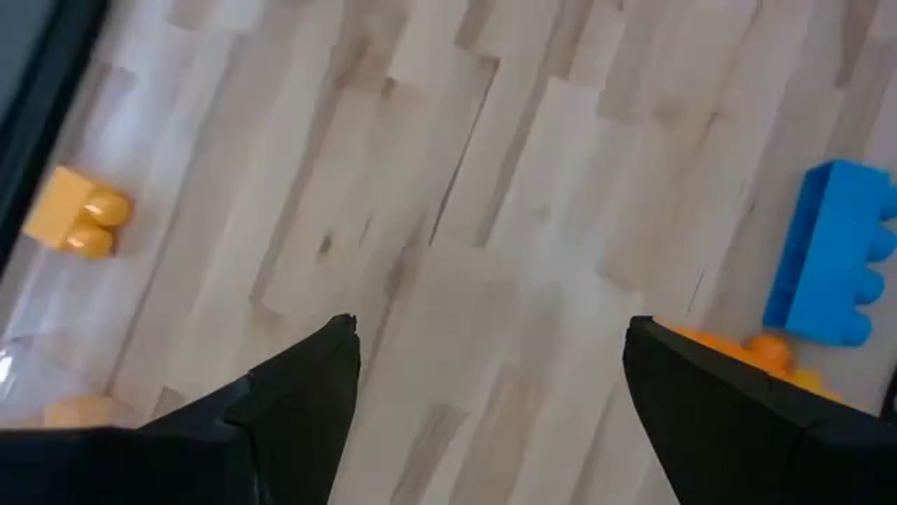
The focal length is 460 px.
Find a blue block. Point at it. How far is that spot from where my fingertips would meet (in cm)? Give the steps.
Where the fingertips would meet: at (494, 336), depth: about 11.0 cm
Blue block: at (827, 282), depth: about 31.8 cm
Forward = object depth - fingertip depth = 31.8 - 11.0 = 20.8 cm
Right of the fingertips: about 25.5 cm
Down from the fingertips: about -0.1 cm
Distance = sqrt(forward^2 + right^2 + down^2) = sqrt(20.8^2 + 25.5^2 + (-0.1)^2) = 32.9 cm
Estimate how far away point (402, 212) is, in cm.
37.9
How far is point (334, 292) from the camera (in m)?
0.381
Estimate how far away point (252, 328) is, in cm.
38.6
